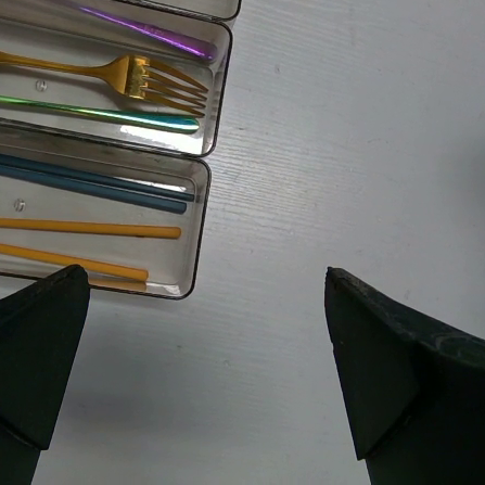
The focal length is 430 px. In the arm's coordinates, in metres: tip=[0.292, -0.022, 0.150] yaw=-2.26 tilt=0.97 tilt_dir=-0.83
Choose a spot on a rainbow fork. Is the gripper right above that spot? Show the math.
Rainbow fork: pixel (66, 109)
Where the gripper would land: (173, 267)
Gap right in the image ~ -0.071 m
Gap up in the image ~ 0.103 m
Image right, in the arm's axes = (cos(yaw), sin(yaw)) = (cos(-2.26), sin(-2.26)) = (-0.636, -0.772)
Image up, in the arm's axes = (-sin(yaw), cos(yaw)) = (0.772, -0.636)
Move = gap right * image right + gap up * image up = -0.071 * (-0.636, -0.772) + 0.103 * (0.772, -0.636) = (0.125, -0.011) m
New position = tip + move = (0.292, -0.022) + (0.125, -0.011) = (0.417, -0.033) m
Length of the move = sqrt(0.125**2 + (-0.011)**2) = 0.125 m
Lined up (within 0.02 m)? 0.125 >= 0.02, so no
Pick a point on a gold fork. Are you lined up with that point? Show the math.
Gold fork: pixel (43, 64)
Where the gripper would land: (173, 267)
Gap right in the image ~ -0.086 m
Gap up in the image ~ 0.133 m
Image right, in the arm's axes = (cos(yaw), sin(yaw)) = (cos(-2.26), sin(-2.26)) = (-0.636, -0.772)
Image up, in the arm's axes = (-sin(yaw), cos(yaw)) = (0.772, -0.636)
Move = gap right * image right + gap up * image up = -0.086 * (-0.636, -0.772) + 0.133 * (0.772, -0.636) = (0.157, -0.018) m
New position = tip + move = (0.292, -0.022) + (0.157, -0.018) = (0.449, -0.040) m
Length of the move = sqrt(0.157**2 + (-0.018)**2) = 0.158 m
Lined up (within 0.02 m)? 0.158 >= 0.02, so no
